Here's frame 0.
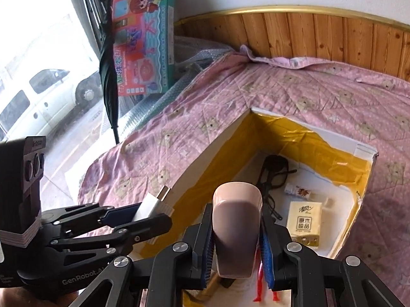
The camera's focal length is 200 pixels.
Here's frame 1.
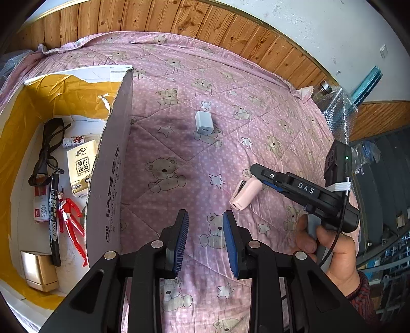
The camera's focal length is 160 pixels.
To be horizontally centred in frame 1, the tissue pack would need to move right.
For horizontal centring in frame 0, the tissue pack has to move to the left.
